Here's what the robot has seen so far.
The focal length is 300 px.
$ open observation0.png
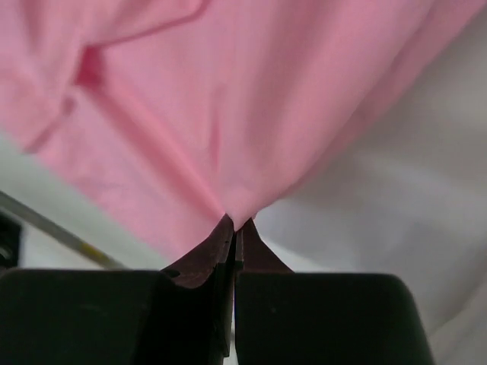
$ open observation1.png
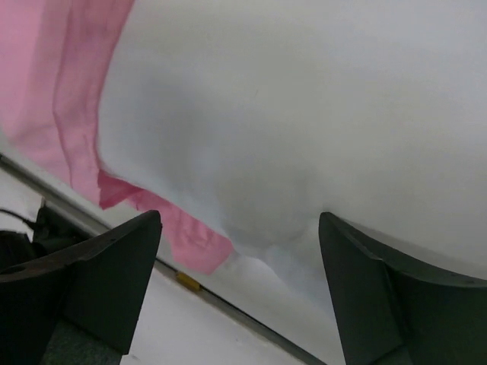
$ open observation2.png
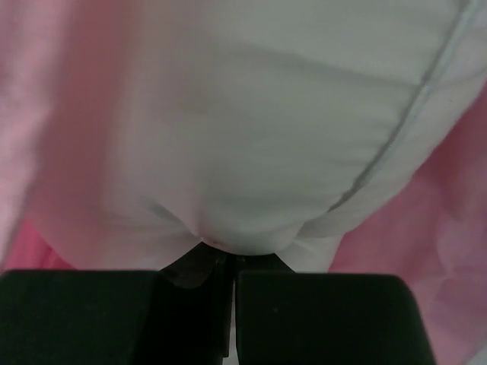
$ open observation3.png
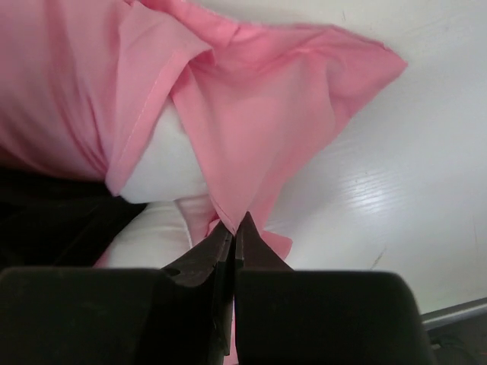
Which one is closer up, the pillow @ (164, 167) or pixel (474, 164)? The pillow @ (164, 167)
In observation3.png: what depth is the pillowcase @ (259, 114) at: 207 mm
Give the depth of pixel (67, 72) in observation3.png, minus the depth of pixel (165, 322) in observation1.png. -212 mm
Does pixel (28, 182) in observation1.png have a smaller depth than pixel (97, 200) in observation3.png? No
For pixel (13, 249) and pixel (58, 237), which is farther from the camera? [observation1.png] Pixel (58, 237)
